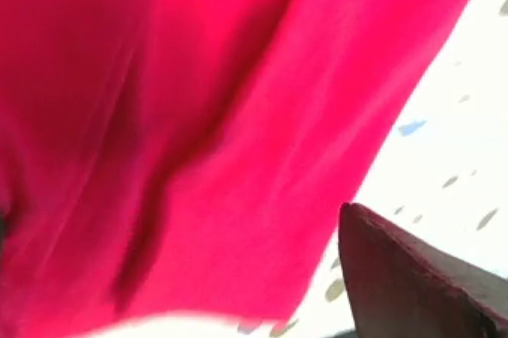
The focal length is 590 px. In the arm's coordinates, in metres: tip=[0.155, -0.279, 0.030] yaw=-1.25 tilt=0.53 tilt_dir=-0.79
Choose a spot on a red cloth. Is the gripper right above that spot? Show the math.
Red cloth: pixel (130, 0)
Where the gripper would land: (145, 185)
Gap right in the picture ≈ -0.001 m
Gap up in the picture ≈ 0.052 m
Picture right, in the arm's axes = (cos(yaw), sin(yaw)) = (cos(-1.25), sin(-1.25)) = (0.315, -0.949)
Picture up, in the arm's axes = (-sin(yaw), cos(yaw)) = (0.949, 0.315)
Move = gap right * picture right + gap up * picture up = -0.001 * (0.315, -0.949) + 0.052 * (0.949, 0.315) = (0.049, 0.017) m
Target = tip + move = (0.155, -0.279) + (0.049, 0.017) = (0.204, -0.262) m
Length of the move = sqrt(0.049^2 + 0.017^2) = 0.052 m
Lined up (within 0.02 m)? 0.052 >= 0.02, so no
